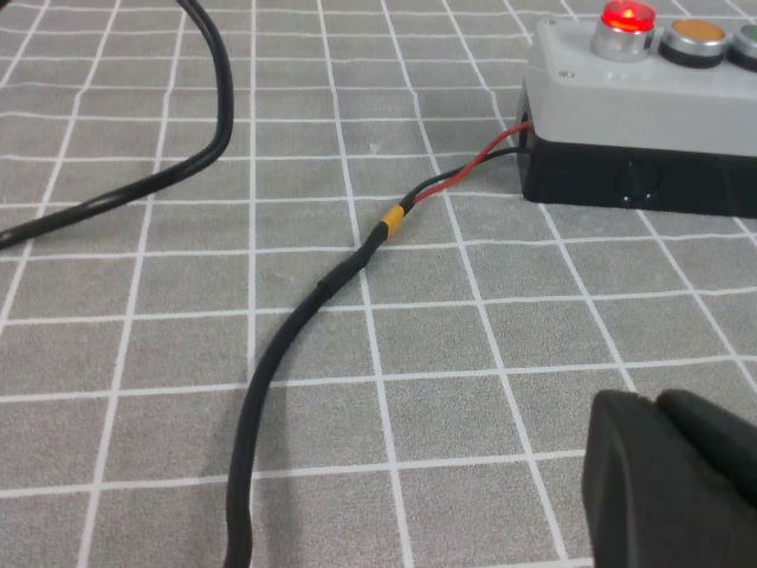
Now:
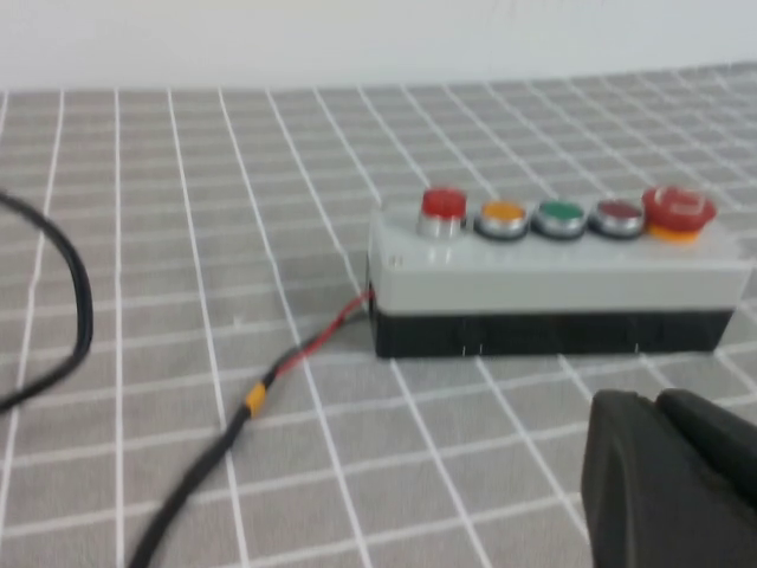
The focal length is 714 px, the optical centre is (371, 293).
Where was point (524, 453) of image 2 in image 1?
[691, 308]
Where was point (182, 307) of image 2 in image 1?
[317, 128]
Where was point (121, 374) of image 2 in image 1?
[254, 186]
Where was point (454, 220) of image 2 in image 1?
[639, 35]
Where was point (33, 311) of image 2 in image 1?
[167, 116]
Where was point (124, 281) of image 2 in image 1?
[259, 99]
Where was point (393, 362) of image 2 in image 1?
[542, 204]
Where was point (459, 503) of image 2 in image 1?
[613, 348]
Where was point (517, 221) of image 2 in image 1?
[714, 42]
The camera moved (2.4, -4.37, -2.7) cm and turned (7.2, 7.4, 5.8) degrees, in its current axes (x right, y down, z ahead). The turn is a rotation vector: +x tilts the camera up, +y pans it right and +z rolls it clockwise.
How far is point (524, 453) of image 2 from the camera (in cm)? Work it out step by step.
Match in image 1: (691, 308)
Lens distortion: small
Corrected for the turn = (691, 308) rotated by (-7.2, -7.4, -5.8) degrees = (592, 369)
Shift in y = 369 - 453 = -84 px
Pixels from centre = 369 - 293 = 76 px
Depth = (focal length * move down - pixels from centre * move ahead) / shift = (714 * (-4.37) - 76 * (-2.7)) / (-84) = (-3120.18 - (-205.2)) / (-84) = -2914.98 / (-84) = 34.7 cm
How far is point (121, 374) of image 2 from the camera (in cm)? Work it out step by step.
Match in image 1: (254, 186)
Lens distortion: small
Corrected for the turn = (254, 186) rotated by (-7.2, -7.4, -5.8) degrees = (152, 292)
Shift in y = 292 - 374 = -82 px
Pixels from centre = 292 - 293 = -1 px
Depth = (focal length * move down - pixels from centre * move ahead) / shift = (714 * (-4.37) - (-1) * (-2.7)) / (-82) = (-3120.18 - 2.7) / (-82) = -3122.88 / (-82) = 38.1 cm
